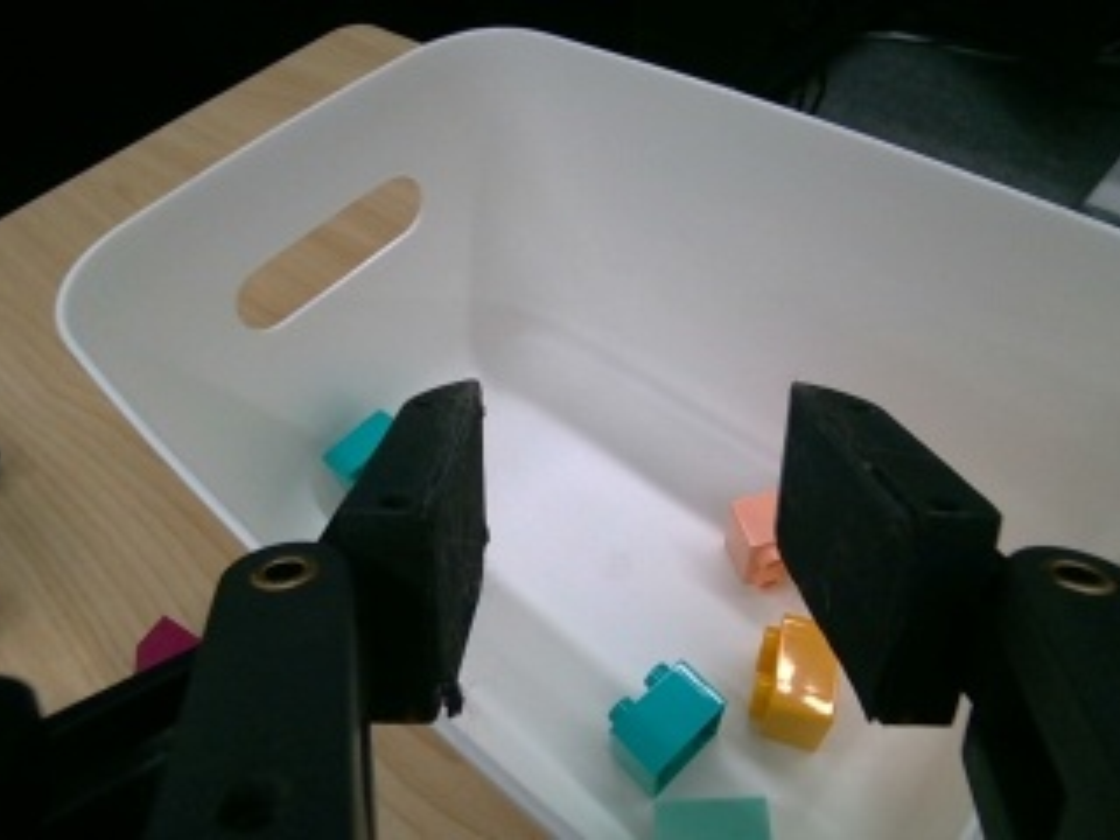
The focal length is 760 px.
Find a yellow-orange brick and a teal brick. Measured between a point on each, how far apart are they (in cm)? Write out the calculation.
Yellow-orange brick: at (792, 680), depth ≈ 22.8 cm
Teal brick: at (666, 722), depth ≈ 22.2 cm
Difference across the image ≈ 4.0 cm
Depth difference = 22.8 - 22.2 = 0.6 cm
Total distance = √(difference across the image² + depth difference²) = √(4.0² + 0.6²) = 4.0 cm
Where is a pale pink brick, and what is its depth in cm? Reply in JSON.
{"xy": [754, 537], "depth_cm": 26.4}
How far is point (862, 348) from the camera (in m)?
0.25
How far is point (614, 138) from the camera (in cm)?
26.7
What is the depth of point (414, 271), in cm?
30.9
